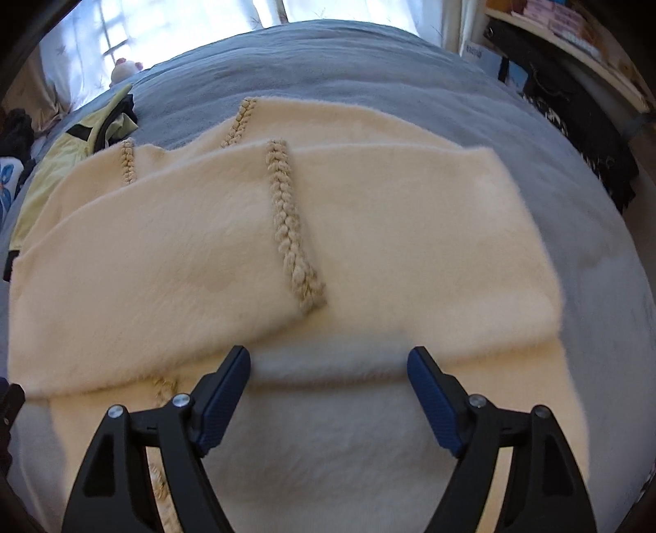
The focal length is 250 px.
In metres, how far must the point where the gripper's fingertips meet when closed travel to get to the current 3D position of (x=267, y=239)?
0.068

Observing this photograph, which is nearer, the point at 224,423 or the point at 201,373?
the point at 224,423

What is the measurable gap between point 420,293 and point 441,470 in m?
0.094

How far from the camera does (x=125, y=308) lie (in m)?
0.111

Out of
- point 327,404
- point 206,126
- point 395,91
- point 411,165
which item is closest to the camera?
point 327,404

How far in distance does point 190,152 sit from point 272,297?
17.4 centimetres

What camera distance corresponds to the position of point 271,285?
122mm

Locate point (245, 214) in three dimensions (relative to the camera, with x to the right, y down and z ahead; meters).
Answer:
(-0.049, -0.040, 0.138)

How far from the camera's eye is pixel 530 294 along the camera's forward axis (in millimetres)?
116

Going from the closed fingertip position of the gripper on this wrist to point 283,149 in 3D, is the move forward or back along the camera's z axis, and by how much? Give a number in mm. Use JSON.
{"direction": "forward", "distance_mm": 30}

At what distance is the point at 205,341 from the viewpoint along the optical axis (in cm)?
10.9

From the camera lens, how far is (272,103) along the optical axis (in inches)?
7.57

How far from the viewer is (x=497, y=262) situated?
0.421ft

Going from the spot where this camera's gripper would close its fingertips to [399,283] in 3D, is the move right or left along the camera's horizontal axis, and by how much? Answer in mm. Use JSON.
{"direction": "right", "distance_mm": 36}

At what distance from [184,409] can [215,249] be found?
89 mm

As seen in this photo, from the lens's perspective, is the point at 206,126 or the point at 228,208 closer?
the point at 228,208

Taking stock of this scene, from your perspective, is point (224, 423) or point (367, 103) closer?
point (224, 423)

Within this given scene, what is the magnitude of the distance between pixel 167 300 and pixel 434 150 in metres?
0.221

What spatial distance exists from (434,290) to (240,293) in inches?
3.91

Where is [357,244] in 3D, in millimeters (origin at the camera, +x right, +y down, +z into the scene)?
(15, -20, 135)

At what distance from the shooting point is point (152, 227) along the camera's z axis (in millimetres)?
136

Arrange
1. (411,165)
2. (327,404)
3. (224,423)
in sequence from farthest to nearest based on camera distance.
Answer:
(411,165)
(327,404)
(224,423)

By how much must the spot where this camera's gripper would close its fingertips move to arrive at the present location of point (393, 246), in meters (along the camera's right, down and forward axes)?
(0.035, -0.056, 0.006)

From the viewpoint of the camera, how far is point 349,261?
0.131 m

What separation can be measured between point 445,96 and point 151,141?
16.07 inches

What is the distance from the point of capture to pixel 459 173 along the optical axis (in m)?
0.165

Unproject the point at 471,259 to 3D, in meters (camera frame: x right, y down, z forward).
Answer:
(0.084, -0.013, 0.130)
